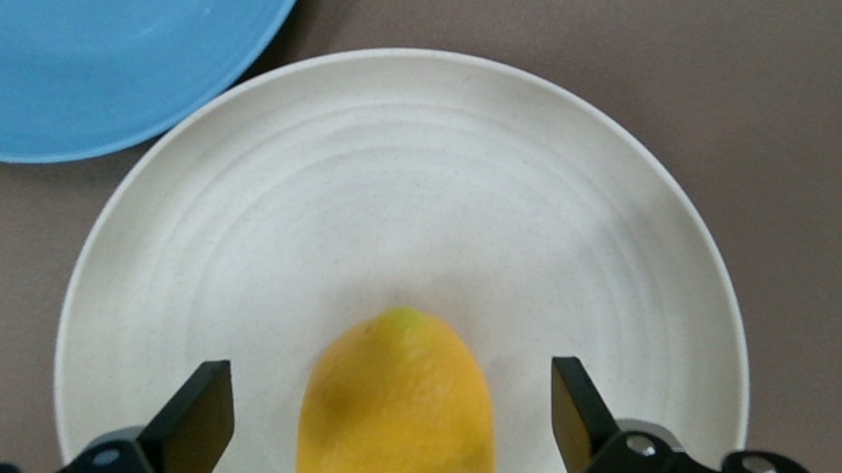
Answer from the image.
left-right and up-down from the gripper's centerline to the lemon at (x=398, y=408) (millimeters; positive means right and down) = (+3, +3)
